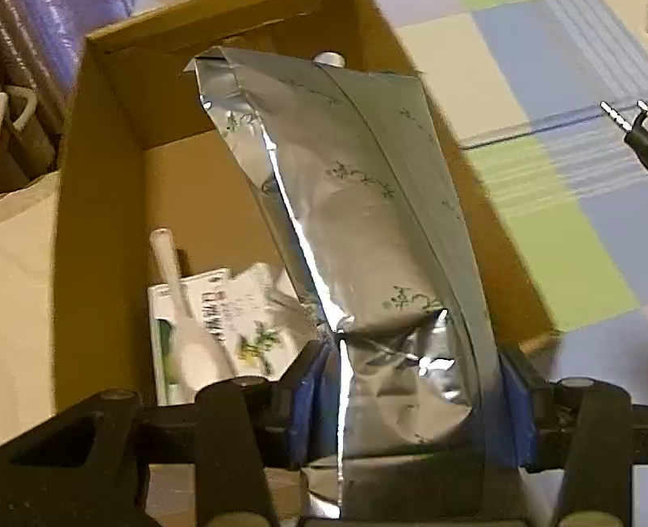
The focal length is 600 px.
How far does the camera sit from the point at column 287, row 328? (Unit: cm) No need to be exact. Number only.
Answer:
33
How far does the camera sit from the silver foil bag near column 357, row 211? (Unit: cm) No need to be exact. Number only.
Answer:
12
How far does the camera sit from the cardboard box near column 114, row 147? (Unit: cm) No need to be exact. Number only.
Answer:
43
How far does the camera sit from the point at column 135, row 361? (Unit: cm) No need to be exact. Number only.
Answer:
36
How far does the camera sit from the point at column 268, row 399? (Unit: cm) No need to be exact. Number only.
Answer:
11
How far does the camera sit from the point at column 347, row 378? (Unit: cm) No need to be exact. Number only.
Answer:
10
